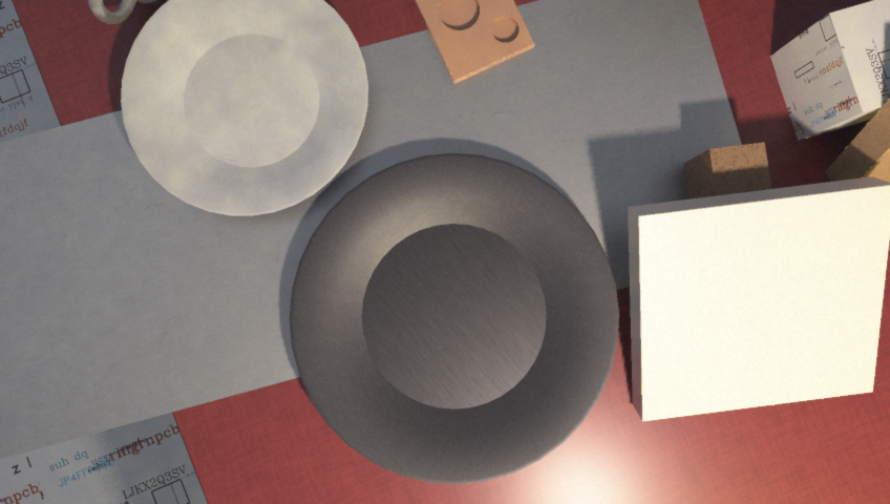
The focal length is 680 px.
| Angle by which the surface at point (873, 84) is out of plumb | 90° |
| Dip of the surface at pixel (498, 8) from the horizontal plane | 0° |
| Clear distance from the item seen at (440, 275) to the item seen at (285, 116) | 1.5 centimetres |
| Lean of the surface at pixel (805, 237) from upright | 67° |
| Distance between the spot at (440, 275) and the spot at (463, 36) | 19.4 centimetres |
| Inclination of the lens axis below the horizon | 86° |
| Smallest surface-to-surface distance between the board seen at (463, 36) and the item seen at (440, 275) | 6.2 centimetres |
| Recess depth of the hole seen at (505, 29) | 0.6 centimetres |
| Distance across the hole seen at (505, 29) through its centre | 2.2 centimetres |
